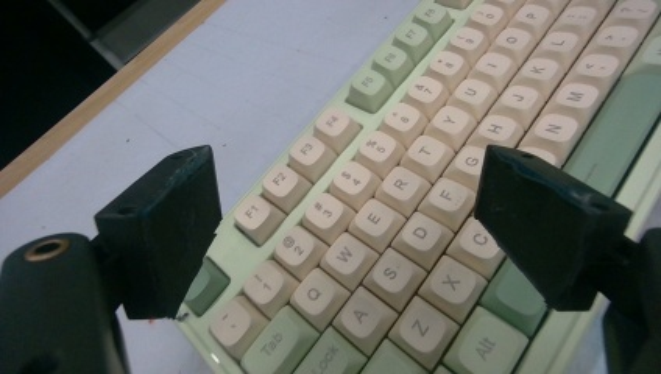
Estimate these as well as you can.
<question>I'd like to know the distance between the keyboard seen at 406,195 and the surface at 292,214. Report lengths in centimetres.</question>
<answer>In the real scene, the keyboard seen at 406,195 and the surface at 292,214 are separated by 5.1 centimeters, point to point.</answer>
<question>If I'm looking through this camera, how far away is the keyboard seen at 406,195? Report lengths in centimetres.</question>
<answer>Seen from the camera, the keyboard seen at 406,195 lies at a depth of 13.9 centimeters.</answer>
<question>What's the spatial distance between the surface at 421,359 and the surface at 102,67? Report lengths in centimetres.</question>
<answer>Straight-line distance, the surface at 421,359 to the surface at 102,67: 168.9 centimeters.</answer>
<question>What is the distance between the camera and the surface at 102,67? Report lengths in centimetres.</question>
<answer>The surface at 102,67 is at a depth of 137.8 centimeters.</answer>
